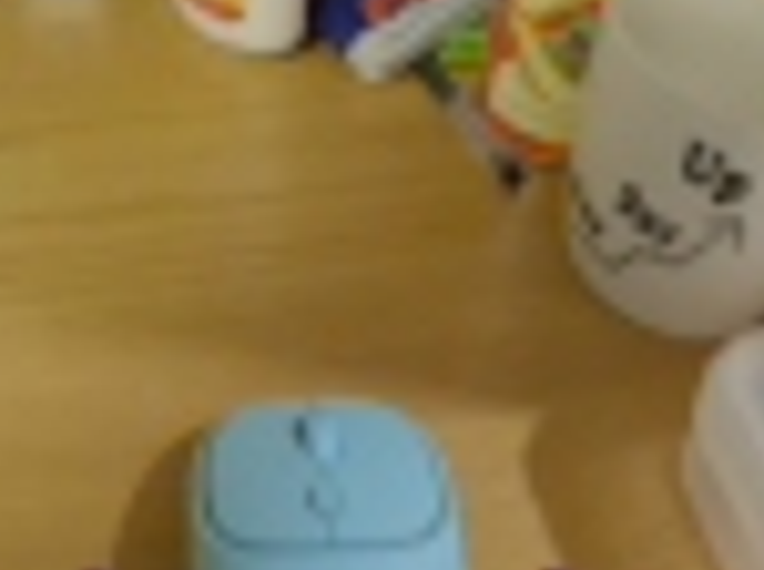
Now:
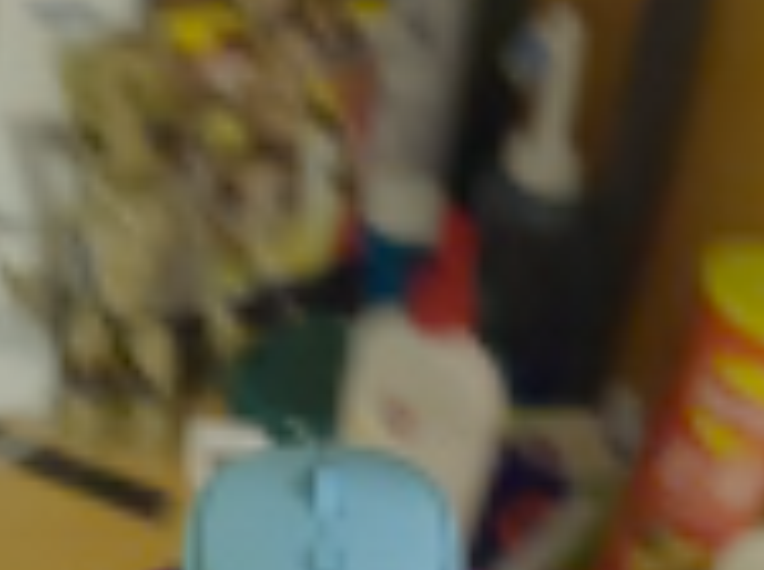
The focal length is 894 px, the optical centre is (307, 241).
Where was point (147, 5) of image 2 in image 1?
out of view
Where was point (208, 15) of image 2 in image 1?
out of view
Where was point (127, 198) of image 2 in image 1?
out of view
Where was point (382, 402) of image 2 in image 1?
out of view
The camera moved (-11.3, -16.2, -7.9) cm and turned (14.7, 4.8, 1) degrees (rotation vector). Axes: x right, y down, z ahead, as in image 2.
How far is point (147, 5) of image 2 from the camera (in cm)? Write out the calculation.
Match in image 1: out of view, so can't triangulate
Depth by eye ≈ 51.6 cm
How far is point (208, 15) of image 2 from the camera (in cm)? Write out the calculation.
Match in image 1: out of view, so can't triangulate
Depth by eye ≈ 51.4 cm
